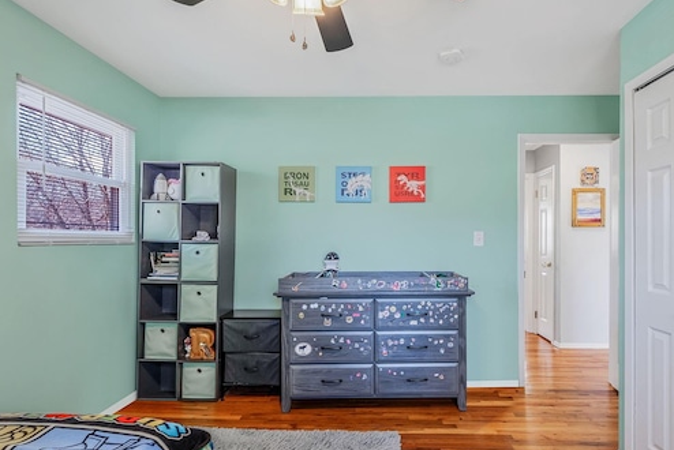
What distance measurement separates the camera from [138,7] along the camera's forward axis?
215 cm

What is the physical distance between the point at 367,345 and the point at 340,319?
27 cm

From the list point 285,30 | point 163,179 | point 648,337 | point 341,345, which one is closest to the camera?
point 648,337

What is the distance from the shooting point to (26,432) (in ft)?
5.08

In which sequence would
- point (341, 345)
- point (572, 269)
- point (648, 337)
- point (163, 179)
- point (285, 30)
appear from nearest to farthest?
1. point (648, 337)
2. point (285, 30)
3. point (341, 345)
4. point (163, 179)
5. point (572, 269)

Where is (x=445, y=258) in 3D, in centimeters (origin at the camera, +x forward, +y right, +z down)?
(312, 93, 29)

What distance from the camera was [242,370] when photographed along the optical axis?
9.66 ft

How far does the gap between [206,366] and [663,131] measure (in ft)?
10.7

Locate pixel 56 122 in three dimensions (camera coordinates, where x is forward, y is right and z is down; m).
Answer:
(2.50, -1.68, -0.62)

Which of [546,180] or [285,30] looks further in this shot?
[546,180]

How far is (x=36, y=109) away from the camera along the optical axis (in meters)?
2.36

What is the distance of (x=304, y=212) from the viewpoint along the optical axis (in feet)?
10.8

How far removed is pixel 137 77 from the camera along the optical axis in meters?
3.07

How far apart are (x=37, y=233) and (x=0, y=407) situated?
91 centimetres

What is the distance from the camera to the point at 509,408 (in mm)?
2622

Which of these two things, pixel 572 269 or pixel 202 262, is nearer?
pixel 202 262

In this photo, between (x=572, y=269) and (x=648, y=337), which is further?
(x=572, y=269)

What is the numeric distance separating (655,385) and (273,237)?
2740 millimetres

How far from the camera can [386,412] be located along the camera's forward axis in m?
2.65

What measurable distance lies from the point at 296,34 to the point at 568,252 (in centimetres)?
368

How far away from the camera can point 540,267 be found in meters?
4.54

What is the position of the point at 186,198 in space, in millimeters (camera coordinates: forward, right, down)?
(3088, -1159, -198)

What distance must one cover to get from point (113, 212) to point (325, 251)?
161cm
